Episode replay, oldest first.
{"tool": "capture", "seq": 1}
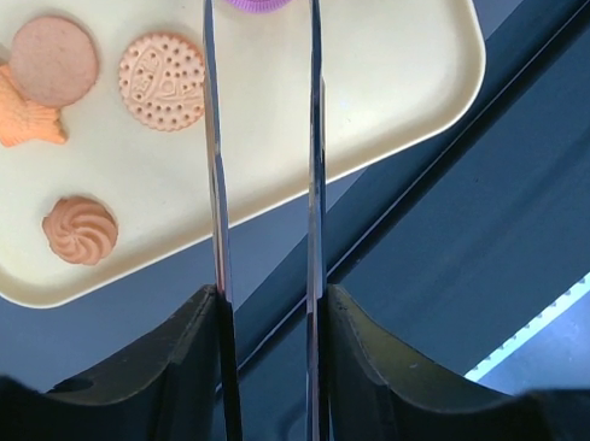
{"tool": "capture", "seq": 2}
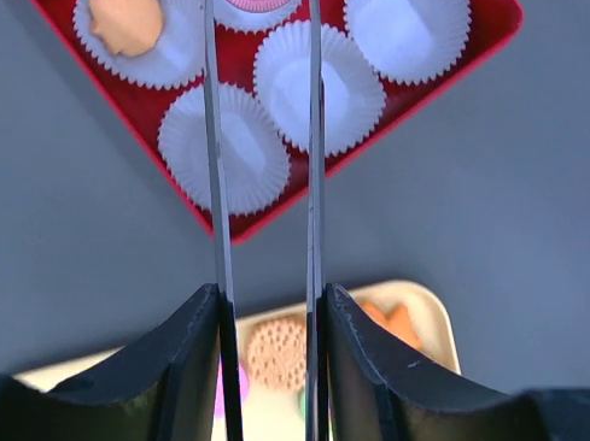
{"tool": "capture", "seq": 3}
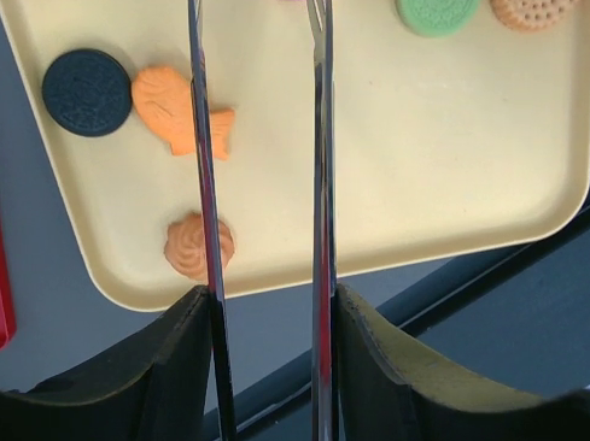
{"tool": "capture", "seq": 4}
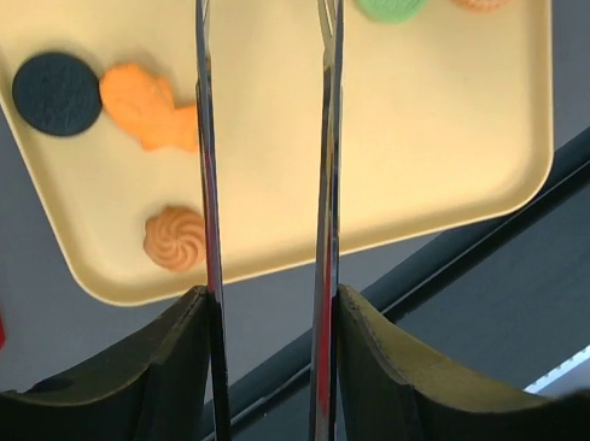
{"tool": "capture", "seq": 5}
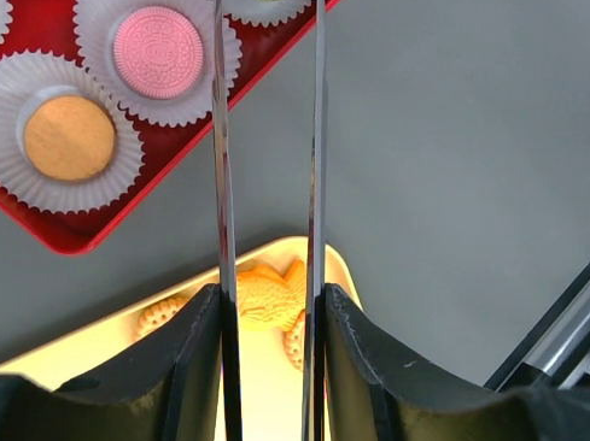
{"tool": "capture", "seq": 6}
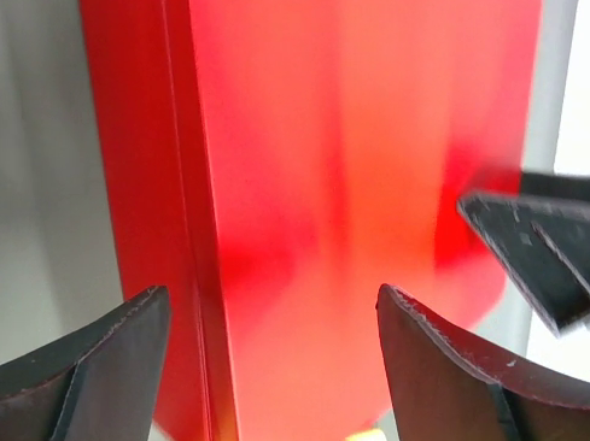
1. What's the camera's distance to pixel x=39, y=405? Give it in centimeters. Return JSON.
{"result_cm": 6.6}
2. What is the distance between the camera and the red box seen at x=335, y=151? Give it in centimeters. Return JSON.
{"result_cm": 16.8}
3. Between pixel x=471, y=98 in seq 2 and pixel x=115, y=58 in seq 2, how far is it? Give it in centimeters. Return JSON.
{"result_cm": 22.3}
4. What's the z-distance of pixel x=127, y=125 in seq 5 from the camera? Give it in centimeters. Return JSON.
{"result_cm": 22.5}
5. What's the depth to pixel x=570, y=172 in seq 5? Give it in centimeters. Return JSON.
{"result_cm": 33.6}
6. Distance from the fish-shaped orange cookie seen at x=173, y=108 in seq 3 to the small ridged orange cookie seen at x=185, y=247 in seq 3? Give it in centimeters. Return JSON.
{"result_cm": 8.2}
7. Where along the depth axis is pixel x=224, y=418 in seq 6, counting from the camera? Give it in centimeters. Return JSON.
{"result_cm": 16.0}
